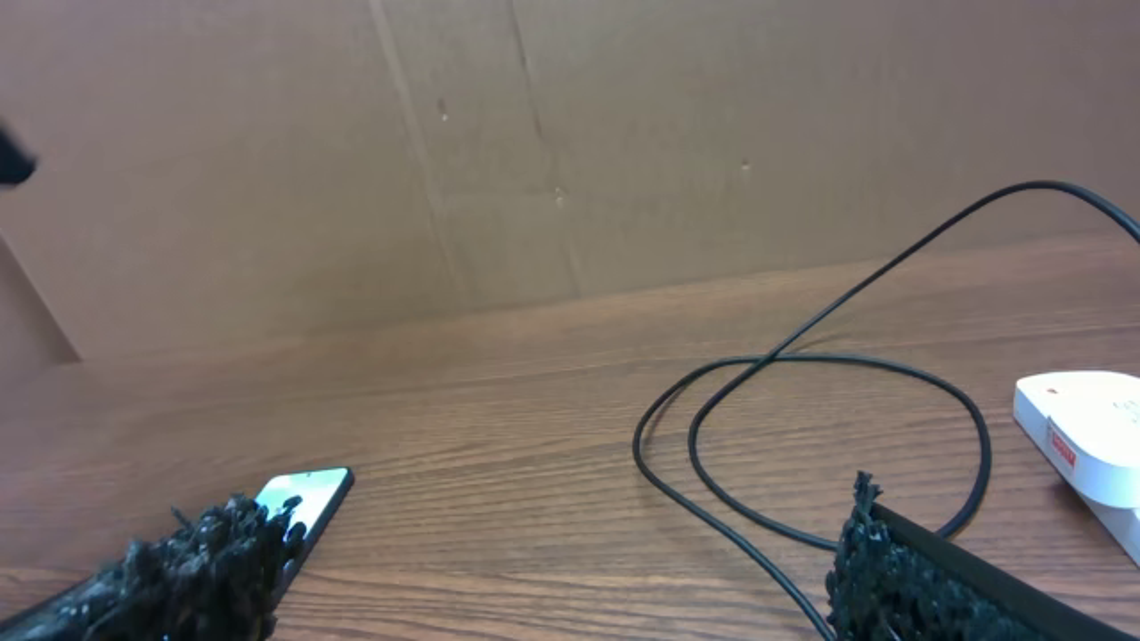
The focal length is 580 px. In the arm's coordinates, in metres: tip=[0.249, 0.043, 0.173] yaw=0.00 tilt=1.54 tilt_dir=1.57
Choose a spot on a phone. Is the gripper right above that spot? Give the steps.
Phone: at (323, 486)
Going straight down, the gripper lands: below the picture
Error right in the picture ≈ -0.227 m
Error up in the picture ≈ 0.259 m
Picture right, in the arm's axes = (cos(yaw), sin(yaw)) = (cos(0.00), sin(0.00)) = (1.000, 0.000)
Picture up, in the arm's axes = (-sin(yaw), cos(yaw)) = (0.000, 1.000)
Move = error right * picture right + error up * picture up = -0.227 * (1.000, 0.000) + 0.259 * (0.000, 1.000) = (-0.227, 0.259) m
Goal = tip + move = (0.249, 0.043) + (-0.227, 0.259) = (0.022, 0.302) m
Distance to move = sqrt((-0.227)^2 + 0.259^2) = 0.344 m
Lined up (within 0.02 m)? 0.344 >= 0.02, so no
